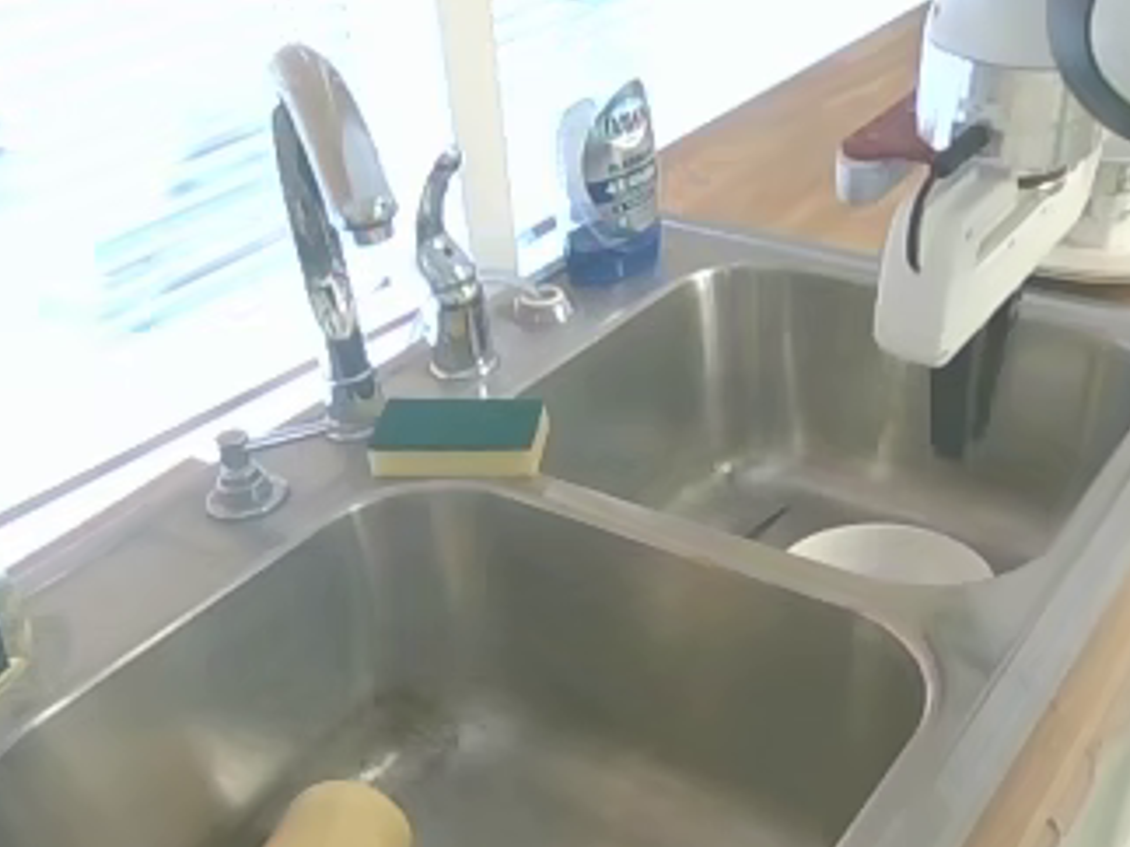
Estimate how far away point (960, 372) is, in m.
0.711
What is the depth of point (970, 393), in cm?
72.2
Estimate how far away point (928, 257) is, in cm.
61.3
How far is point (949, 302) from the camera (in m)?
0.622
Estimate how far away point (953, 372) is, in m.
0.714
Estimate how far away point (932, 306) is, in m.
0.622
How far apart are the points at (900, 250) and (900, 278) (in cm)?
1.3
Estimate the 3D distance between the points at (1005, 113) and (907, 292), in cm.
9.0
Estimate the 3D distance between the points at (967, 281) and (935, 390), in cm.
10.3
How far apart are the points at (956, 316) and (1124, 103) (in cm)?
14.5
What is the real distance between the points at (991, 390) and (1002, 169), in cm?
15.7
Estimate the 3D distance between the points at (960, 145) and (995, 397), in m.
0.186
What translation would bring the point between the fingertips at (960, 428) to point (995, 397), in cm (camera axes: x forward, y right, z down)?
-0.3, 1.9, -1.7
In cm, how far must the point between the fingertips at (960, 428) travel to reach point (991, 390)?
2.7
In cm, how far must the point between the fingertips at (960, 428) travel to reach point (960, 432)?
3.1
